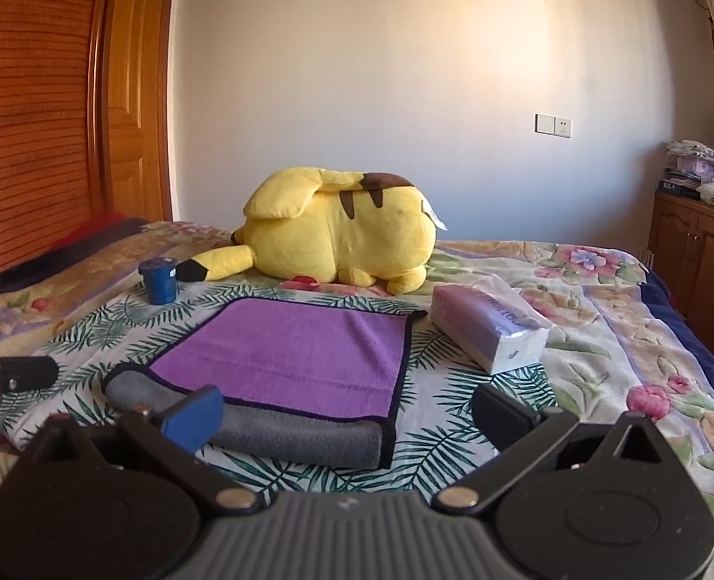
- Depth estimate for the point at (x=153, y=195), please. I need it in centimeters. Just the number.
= 175.3
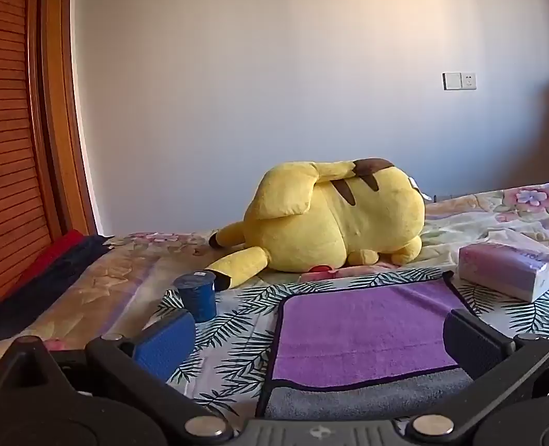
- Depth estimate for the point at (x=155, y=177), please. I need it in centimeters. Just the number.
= 188.9
